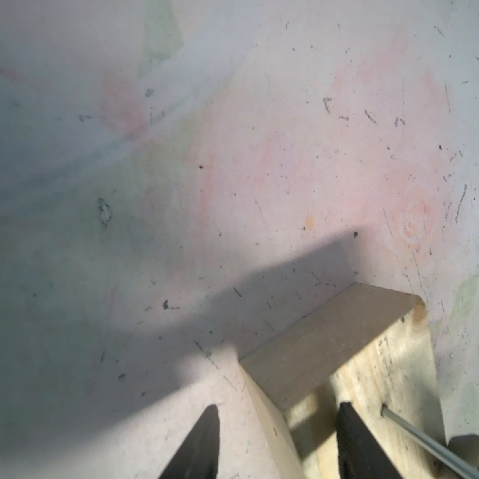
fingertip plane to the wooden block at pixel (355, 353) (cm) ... 1.0
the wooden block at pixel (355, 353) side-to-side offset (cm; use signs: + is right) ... 2.9
